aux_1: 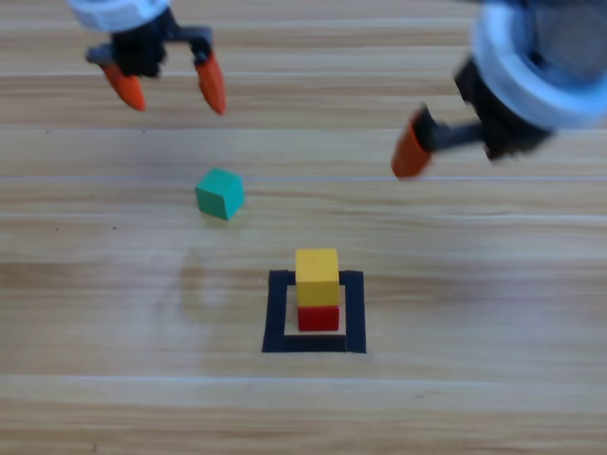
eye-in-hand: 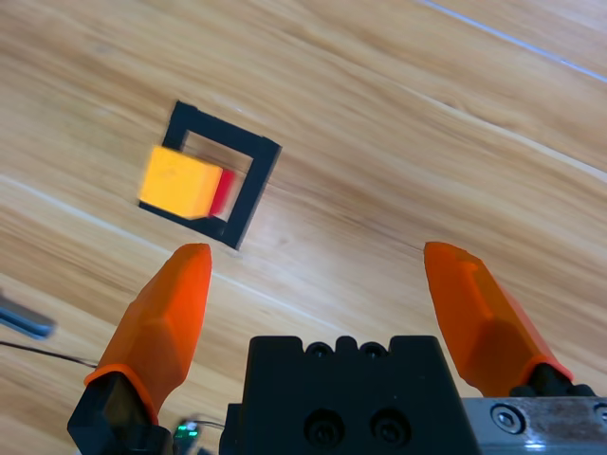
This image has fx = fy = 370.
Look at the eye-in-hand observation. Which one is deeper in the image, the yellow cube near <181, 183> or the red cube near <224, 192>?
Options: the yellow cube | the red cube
the red cube
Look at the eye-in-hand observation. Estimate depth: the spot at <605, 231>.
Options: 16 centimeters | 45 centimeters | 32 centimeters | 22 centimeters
32 centimeters
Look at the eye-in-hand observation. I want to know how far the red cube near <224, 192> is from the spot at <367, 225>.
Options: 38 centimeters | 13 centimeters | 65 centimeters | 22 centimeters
13 centimeters
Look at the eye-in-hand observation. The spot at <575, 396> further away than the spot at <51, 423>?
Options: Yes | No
No
